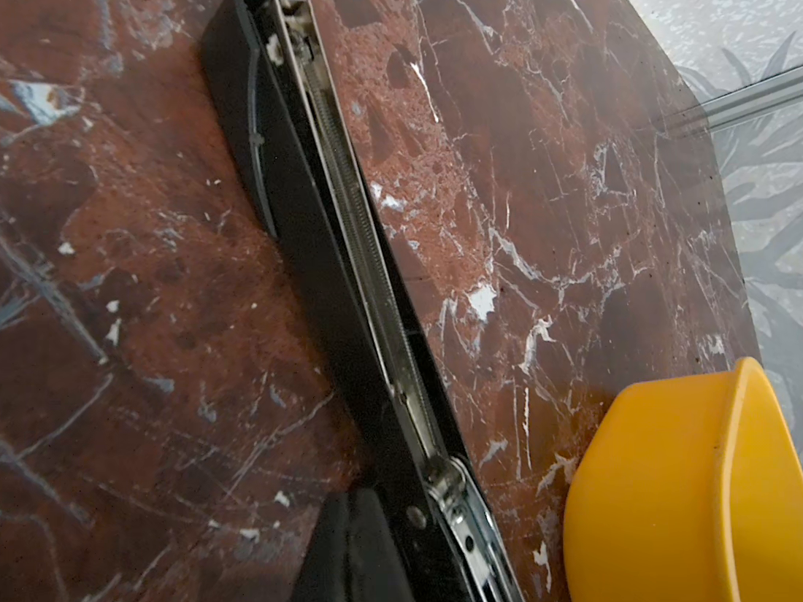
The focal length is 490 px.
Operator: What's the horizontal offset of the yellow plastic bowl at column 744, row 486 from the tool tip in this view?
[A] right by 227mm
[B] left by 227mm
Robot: A
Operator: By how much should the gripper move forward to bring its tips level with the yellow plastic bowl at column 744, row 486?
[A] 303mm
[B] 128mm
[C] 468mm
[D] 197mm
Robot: B
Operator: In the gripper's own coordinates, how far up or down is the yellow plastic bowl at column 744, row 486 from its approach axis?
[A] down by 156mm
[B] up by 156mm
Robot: A
